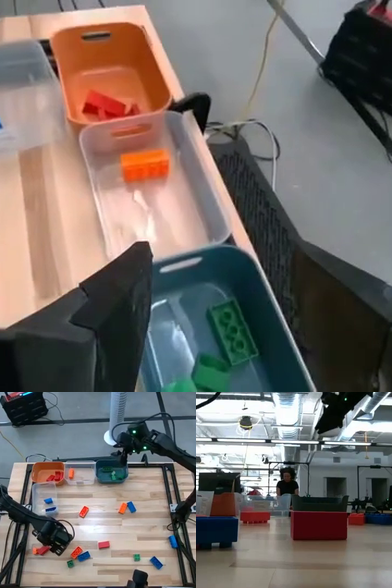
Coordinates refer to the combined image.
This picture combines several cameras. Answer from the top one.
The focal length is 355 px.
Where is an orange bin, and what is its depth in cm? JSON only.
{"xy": [147, 65], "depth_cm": 56.6}
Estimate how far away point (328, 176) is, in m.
1.657
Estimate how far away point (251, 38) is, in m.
2.167
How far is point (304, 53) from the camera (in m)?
2.142
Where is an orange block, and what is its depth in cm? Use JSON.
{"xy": [145, 164], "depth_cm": 48.1}
